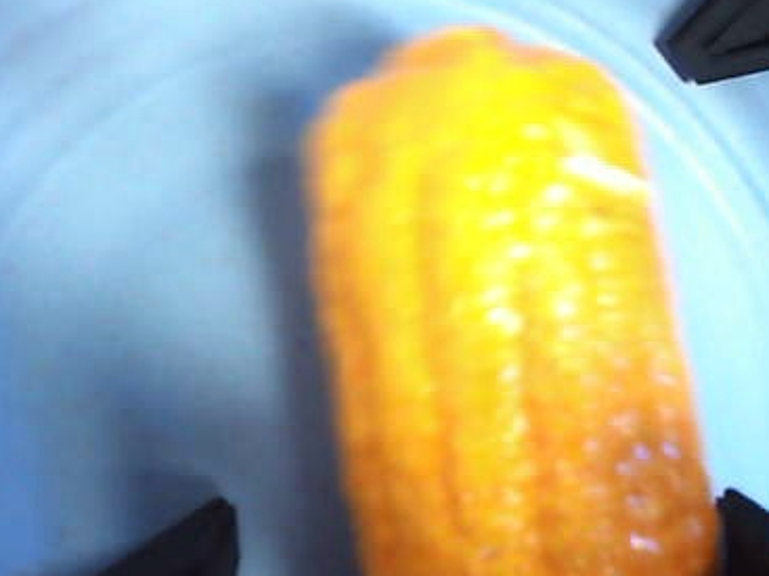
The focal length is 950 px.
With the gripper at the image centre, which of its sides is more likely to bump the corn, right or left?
right
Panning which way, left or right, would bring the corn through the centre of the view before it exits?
right
